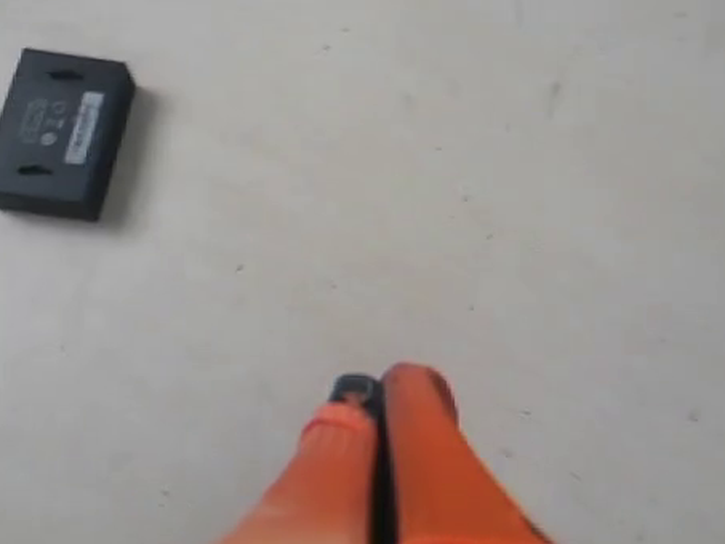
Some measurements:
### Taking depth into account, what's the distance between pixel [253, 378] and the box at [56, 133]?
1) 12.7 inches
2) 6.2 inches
2)

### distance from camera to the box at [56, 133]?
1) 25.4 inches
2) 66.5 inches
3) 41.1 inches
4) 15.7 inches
4)

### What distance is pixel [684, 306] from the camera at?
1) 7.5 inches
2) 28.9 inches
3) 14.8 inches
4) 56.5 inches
3)

